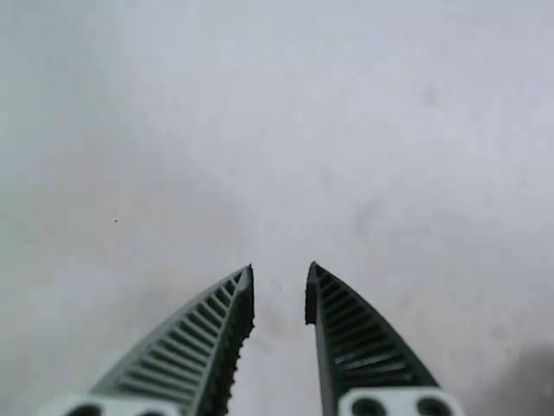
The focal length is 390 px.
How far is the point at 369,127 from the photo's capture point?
175mm

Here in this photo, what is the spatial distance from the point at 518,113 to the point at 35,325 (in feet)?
0.75

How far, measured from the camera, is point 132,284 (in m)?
0.17

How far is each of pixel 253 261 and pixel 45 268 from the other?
0.282 feet

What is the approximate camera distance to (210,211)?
0.554 ft

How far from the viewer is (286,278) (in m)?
0.17

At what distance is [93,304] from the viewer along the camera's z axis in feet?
0.54

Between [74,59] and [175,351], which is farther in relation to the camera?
[74,59]

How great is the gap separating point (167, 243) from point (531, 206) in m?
0.16

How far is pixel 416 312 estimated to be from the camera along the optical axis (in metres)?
0.17

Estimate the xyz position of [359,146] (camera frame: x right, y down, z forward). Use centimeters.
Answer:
(4.1, -2.5, 17.5)

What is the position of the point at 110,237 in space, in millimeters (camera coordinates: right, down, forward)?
(-66, 14, 166)

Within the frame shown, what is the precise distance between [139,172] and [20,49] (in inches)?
2.80

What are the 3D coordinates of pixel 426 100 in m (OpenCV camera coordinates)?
(0.071, -0.046, 0.178)

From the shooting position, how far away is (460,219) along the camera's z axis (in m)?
0.18

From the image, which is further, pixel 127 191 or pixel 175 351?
pixel 127 191

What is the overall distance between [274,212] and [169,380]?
9.8cm

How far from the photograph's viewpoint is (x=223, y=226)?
16.9cm

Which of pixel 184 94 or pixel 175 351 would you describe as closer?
pixel 175 351

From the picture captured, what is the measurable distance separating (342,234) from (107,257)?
0.330 ft

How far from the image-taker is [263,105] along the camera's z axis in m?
0.17
